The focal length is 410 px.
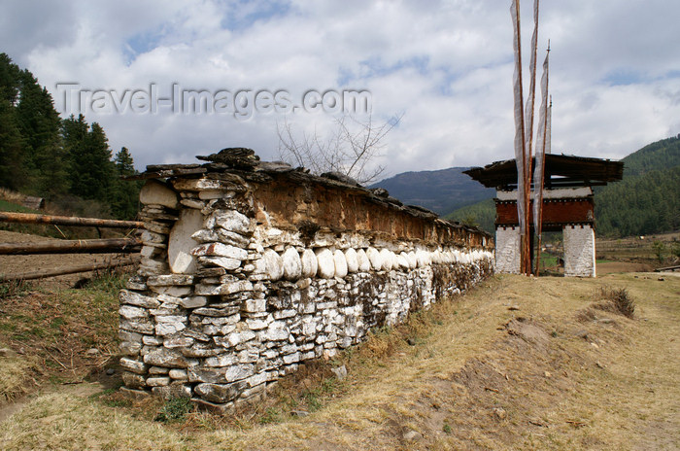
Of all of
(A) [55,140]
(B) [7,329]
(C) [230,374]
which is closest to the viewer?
(C) [230,374]

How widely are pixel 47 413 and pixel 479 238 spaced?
55.6 ft

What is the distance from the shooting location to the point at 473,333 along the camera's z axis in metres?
7.21

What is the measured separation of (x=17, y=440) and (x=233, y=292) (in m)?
2.07

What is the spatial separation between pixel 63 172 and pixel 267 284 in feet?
106

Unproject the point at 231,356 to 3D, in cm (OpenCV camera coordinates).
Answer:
(-110, 133, 420)

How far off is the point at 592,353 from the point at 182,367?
276 inches

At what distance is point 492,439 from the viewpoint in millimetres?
4258

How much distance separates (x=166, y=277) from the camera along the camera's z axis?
14.2 feet

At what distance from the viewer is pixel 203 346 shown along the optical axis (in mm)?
4152

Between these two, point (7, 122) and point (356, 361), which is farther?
point (7, 122)

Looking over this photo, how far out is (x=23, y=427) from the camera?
3619 mm

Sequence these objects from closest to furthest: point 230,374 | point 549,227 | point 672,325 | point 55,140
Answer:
point 230,374 → point 672,325 → point 549,227 → point 55,140

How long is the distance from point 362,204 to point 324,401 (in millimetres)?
3530

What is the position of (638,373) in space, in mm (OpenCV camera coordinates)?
(5009, 2484, 6922)

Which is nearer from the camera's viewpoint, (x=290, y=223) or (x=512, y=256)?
(x=290, y=223)

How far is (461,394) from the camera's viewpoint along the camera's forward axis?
495 cm

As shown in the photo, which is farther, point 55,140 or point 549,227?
point 55,140

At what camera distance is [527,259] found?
59.4ft

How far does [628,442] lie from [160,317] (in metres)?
5.21

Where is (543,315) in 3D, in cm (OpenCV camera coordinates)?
(444, 196, 901)

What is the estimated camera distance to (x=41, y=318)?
5.97 m

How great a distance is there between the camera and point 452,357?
600 cm
